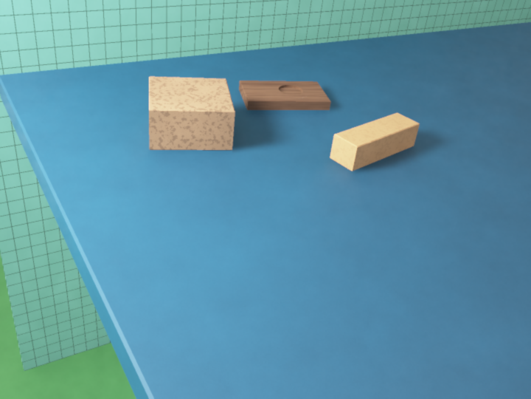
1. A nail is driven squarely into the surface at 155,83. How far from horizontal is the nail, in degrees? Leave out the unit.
90
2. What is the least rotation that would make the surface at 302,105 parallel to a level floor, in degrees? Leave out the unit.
89
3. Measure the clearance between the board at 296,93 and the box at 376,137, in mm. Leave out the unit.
77
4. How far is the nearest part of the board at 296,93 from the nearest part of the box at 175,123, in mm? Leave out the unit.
30
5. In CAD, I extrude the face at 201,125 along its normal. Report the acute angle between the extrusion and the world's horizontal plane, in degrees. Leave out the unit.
0
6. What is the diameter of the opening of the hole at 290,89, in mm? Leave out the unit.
28
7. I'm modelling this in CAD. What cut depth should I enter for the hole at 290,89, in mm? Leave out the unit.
3
